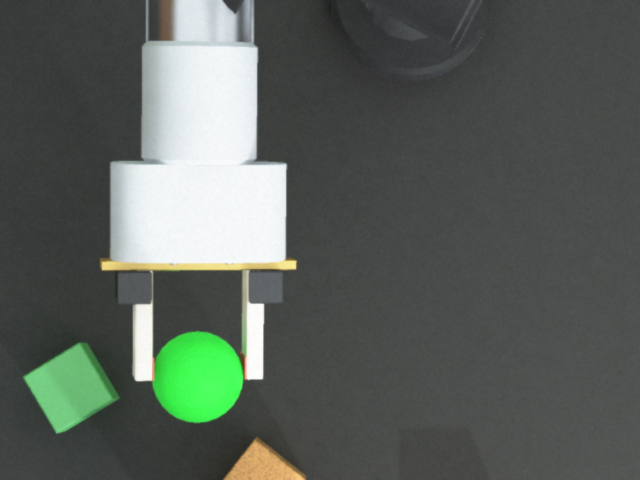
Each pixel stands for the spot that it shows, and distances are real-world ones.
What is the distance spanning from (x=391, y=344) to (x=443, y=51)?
20.5cm

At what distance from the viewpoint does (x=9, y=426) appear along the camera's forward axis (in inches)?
52.84

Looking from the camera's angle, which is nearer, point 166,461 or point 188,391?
point 188,391

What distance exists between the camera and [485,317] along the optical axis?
53.03 inches

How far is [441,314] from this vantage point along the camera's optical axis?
1.35m

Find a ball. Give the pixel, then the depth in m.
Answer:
(197, 377), 1.190 m

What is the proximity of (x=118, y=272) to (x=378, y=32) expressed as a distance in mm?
266

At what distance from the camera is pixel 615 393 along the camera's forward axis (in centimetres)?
134.4

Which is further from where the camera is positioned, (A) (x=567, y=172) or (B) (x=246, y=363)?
(A) (x=567, y=172)

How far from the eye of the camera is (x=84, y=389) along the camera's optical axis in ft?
4.26

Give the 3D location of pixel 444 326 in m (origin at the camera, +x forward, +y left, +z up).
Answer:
(1.347, -0.086, -0.060)

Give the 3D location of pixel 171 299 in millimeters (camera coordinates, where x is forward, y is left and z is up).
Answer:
(1348, 103, -41)

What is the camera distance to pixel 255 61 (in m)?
1.19

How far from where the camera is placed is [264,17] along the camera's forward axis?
1.36m

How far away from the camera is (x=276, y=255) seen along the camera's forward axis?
3.940 ft

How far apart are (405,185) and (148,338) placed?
0.25 meters

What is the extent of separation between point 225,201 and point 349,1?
0.21 metres
